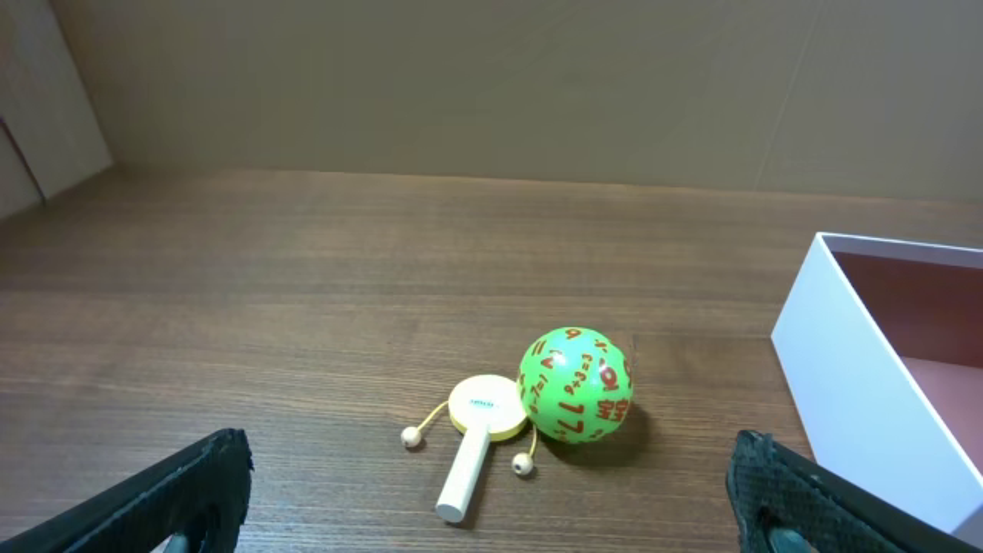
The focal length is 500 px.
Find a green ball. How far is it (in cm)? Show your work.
Pixel: (575, 374)
Opposite edges: (549, 332), (601, 436)
Span in the image = √((601 - 549)² + (436 - 332)²) = 116 px
Physical span ≈ 6.2 cm
Distance = focal length · physical span / span in the image = 500 · 6.2 / 116 = 26.7 cm
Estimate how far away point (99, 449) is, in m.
0.290
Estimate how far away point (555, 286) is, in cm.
43.5
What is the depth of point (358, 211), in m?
0.549
